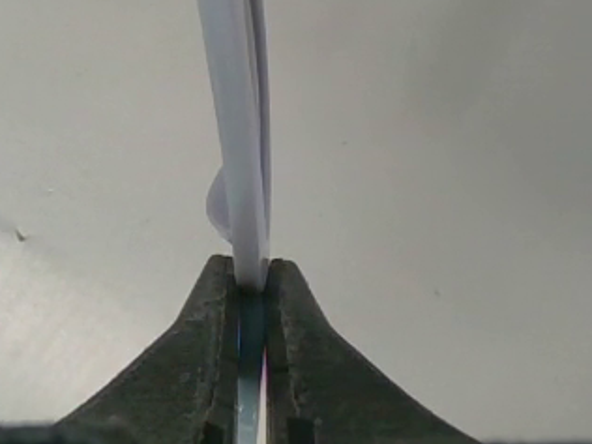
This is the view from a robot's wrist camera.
What distance separates the point at [34, 360] from the camera? Reply in plain English. Answer: 29.9 cm.
In this image, is the point at [336, 203] over 18 cm away from the camera? (yes/no) Answer: Yes
The point at [45, 418] is how far from the point at [444, 147]? Reply in plain English. Answer: Estimated: 18.0 cm.
Estimate the real-world distance between the point at [531, 208] and the point at [184, 276]. Reply in plain English. Answer: Best guess: 13.0 cm.
What's the camera's distance to the point at [184, 276]? Reply in plain English. Answer: Close to 29.7 cm.
please estimate depth for the point at [444, 147]
Reply in plain English. Answer: Estimated at 29.5 cm.
